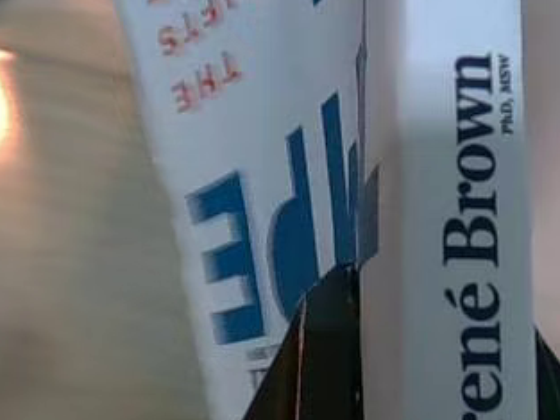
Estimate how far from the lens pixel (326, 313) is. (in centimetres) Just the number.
8.4

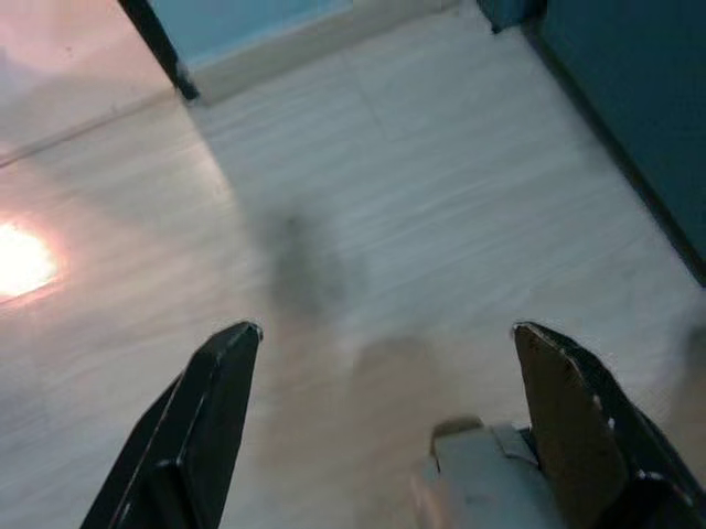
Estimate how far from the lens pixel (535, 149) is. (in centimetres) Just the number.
57.7

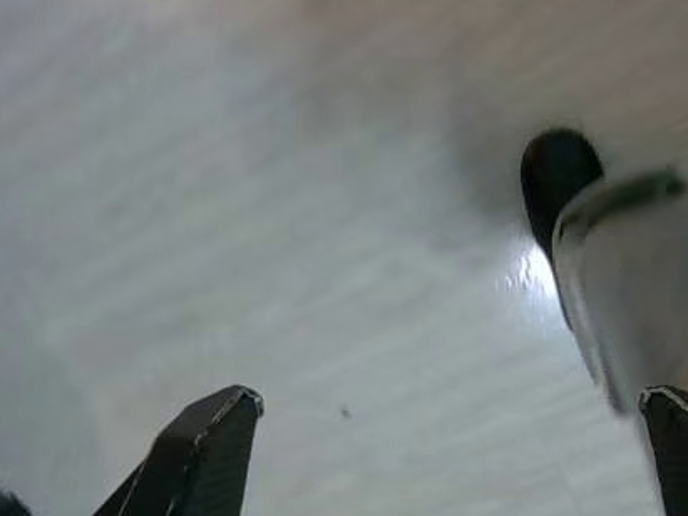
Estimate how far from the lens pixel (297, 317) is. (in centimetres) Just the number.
63.1

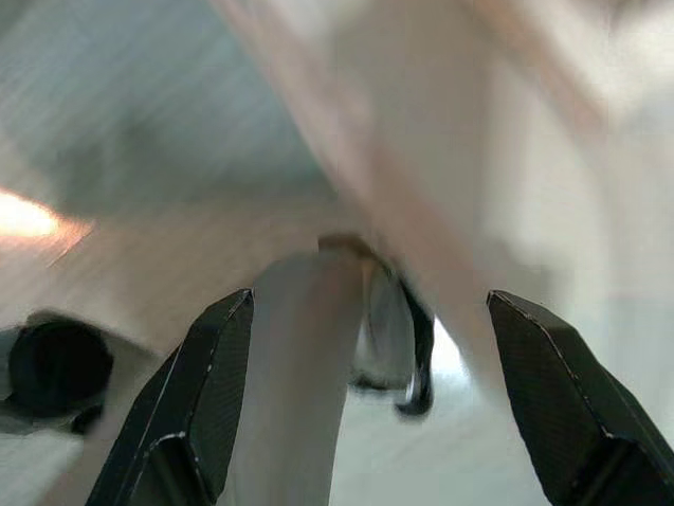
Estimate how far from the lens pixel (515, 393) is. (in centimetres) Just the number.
9.6

